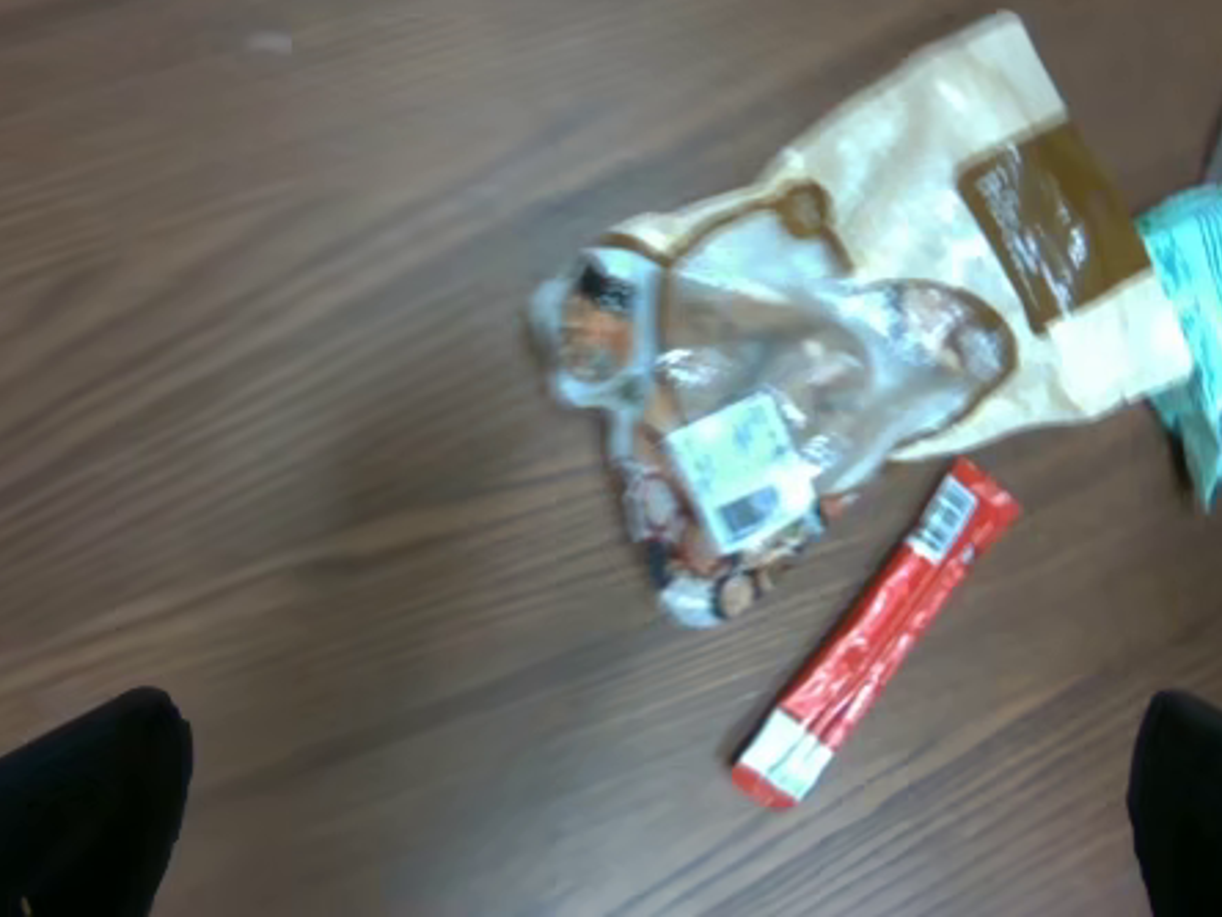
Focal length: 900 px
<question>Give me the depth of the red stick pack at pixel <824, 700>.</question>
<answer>35.5cm.</answer>
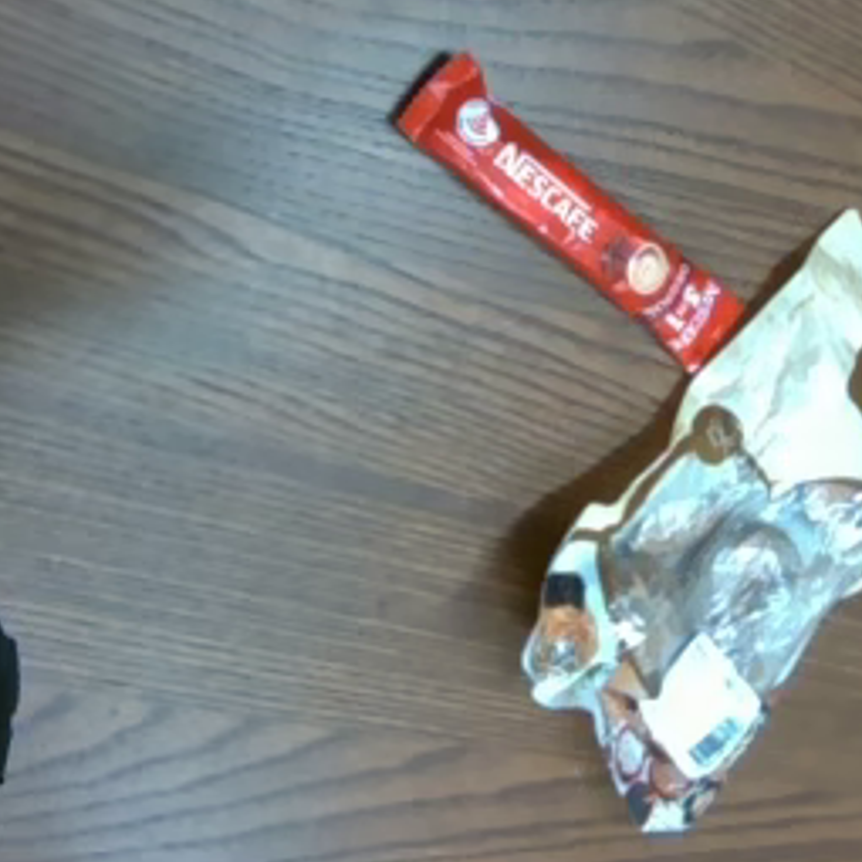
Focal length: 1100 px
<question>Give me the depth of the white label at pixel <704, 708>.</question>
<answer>41.7cm.</answer>
